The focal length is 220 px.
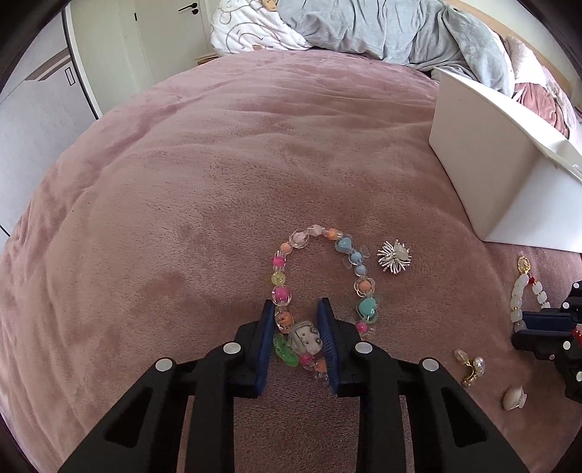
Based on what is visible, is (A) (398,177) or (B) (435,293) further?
(A) (398,177)

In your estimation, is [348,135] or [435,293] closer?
[435,293]

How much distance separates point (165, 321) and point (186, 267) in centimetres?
3.5

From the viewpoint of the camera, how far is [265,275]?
0.120 metres

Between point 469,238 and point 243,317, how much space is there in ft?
0.540

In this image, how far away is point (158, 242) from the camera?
0.428ft

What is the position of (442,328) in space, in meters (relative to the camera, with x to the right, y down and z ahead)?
(0.083, 0.043, 0.099)

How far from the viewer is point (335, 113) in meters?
0.245

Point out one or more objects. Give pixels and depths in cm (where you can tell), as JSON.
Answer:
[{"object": "grey duvet", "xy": [382, 26]}, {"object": "silver starburst brooch", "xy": [393, 255], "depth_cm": 12.2}, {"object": "multicoloured bead bracelet", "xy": [343, 246]}]

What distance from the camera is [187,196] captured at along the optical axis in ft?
0.495

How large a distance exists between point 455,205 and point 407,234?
0.070 metres

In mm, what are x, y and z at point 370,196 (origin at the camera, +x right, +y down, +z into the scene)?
(55, -39, 150)

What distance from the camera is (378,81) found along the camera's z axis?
1.164 ft

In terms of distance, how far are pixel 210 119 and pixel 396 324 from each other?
0.903 feet

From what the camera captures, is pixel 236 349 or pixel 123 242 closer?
pixel 236 349

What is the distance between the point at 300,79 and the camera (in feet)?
1.059

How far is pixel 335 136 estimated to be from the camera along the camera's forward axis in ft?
0.668

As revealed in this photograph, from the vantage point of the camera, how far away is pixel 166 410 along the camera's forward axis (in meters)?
0.046
